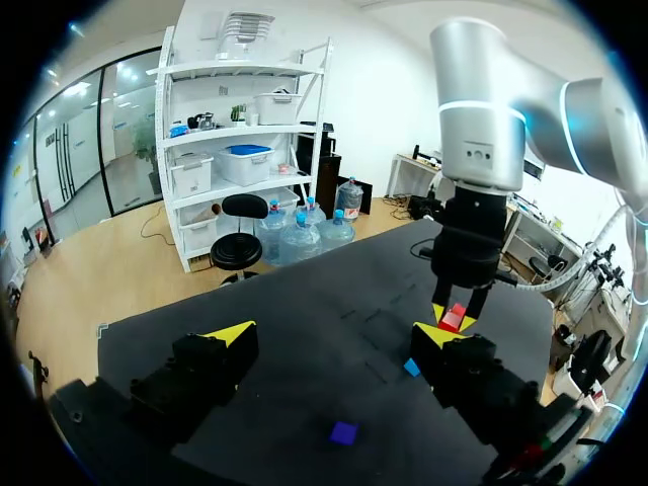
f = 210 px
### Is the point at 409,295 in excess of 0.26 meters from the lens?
Yes

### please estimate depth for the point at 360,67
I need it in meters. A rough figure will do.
1.61

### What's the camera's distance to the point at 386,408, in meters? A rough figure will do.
0.25

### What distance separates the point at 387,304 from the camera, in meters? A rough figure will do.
0.44

